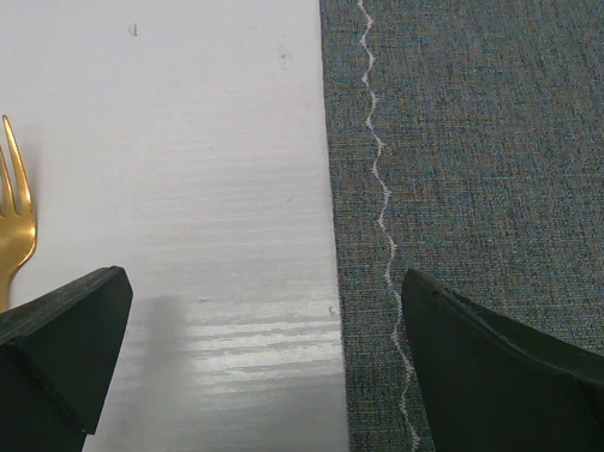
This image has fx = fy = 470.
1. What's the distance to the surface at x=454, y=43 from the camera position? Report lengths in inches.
8.9 inches.
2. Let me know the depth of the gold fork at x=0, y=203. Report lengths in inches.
7.6 inches.
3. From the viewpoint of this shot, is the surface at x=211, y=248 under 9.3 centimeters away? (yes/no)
No.
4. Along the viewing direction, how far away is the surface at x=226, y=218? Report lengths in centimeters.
19.7 centimeters.
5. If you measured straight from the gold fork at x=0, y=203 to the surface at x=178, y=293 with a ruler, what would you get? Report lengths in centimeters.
8.7 centimeters.
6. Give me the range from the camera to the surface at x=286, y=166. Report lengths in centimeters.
20.5 centimeters.
